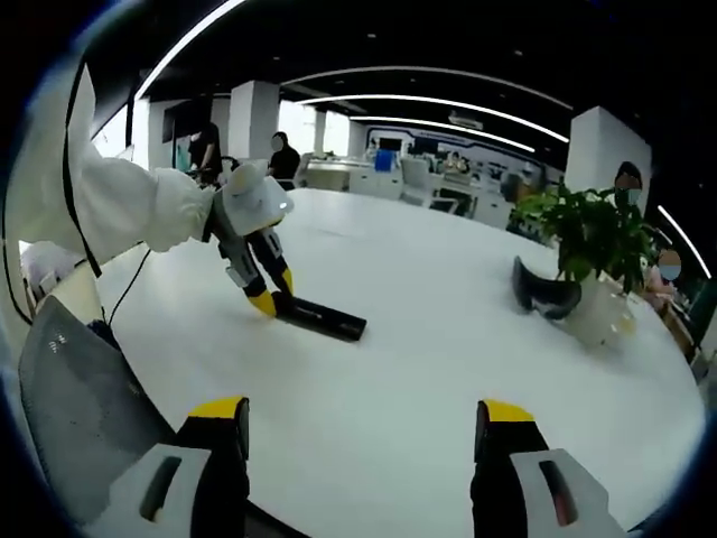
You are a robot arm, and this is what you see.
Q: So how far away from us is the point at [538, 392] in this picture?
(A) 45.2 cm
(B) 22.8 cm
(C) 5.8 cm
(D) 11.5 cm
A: B
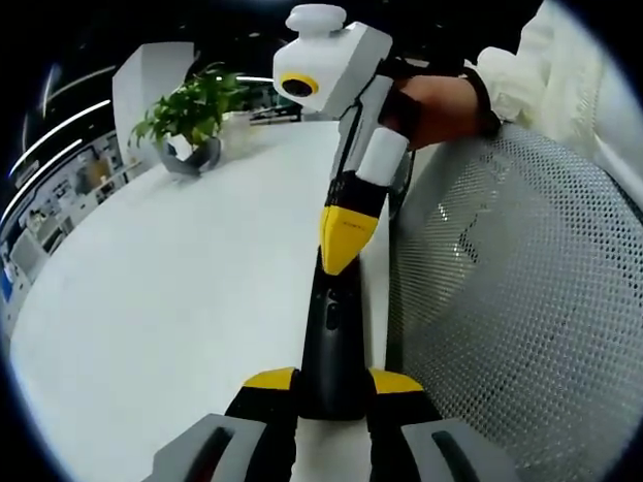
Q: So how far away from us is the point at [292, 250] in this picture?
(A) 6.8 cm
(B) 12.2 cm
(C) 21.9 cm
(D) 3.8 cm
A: C
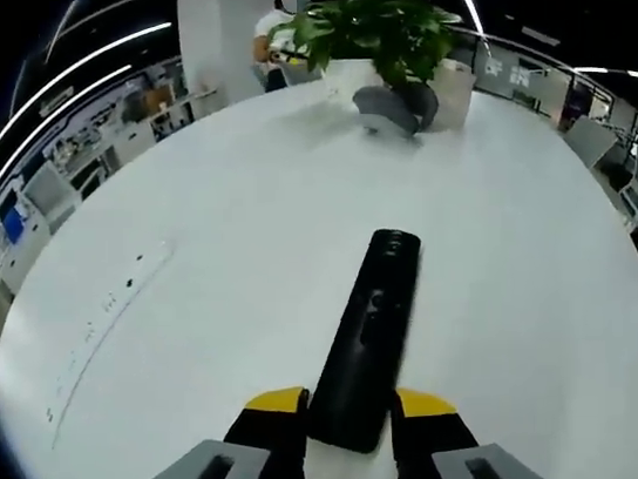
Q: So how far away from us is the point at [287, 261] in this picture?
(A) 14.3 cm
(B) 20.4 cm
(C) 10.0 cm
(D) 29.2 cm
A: B
